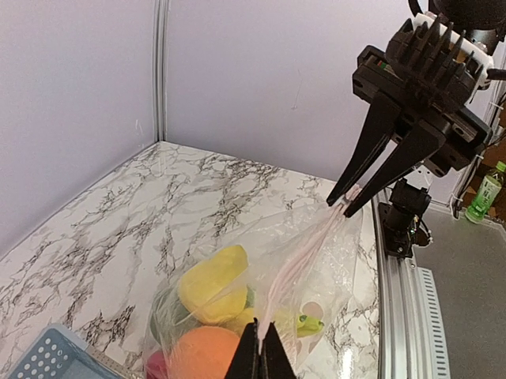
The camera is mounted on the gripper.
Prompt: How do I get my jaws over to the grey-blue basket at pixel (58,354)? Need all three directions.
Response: Left 25.7 cm, down 19.7 cm and forward 6.4 cm.

